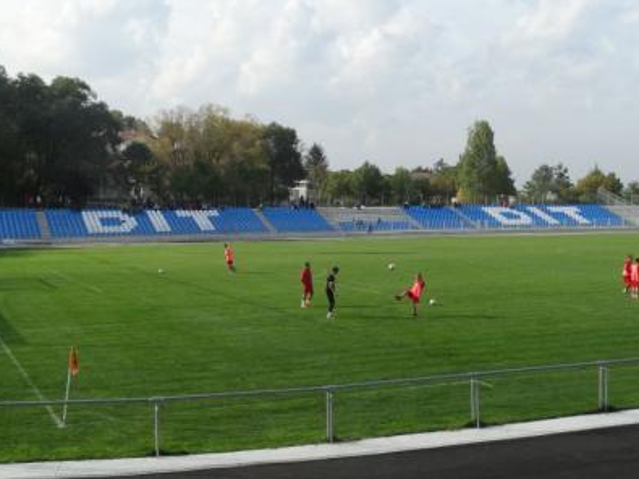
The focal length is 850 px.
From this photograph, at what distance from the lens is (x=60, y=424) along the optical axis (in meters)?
13.5

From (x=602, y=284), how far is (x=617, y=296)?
421cm

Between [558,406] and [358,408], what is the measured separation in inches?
133

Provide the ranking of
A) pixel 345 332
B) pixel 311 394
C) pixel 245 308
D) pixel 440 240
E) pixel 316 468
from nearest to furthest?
1. pixel 316 468
2. pixel 311 394
3. pixel 345 332
4. pixel 245 308
5. pixel 440 240

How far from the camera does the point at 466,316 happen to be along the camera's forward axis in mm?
25302

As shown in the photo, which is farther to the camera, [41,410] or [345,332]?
[345,332]

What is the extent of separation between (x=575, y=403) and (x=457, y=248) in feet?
145

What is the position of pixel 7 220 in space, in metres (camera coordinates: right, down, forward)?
(-28.35, -1.68, 76.68)

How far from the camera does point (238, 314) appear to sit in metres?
25.8

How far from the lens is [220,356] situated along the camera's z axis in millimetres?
19328

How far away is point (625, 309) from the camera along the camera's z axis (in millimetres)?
26292

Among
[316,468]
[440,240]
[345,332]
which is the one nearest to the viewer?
[316,468]

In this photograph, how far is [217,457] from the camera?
11.7 m

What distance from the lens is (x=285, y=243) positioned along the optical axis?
68330mm

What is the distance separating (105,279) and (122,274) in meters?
2.27

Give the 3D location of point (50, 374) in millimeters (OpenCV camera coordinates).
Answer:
(-5585, 2811, 17620)

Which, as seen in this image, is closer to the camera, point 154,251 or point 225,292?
point 225,292

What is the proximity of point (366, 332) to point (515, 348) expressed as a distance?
417cm

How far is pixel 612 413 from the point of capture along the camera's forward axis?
552 inches

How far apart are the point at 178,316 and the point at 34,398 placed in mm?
10328

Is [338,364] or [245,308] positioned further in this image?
[245,308]

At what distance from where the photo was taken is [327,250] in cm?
5861

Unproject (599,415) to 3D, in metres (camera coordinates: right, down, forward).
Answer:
(4.51, 2.83, 13.93)
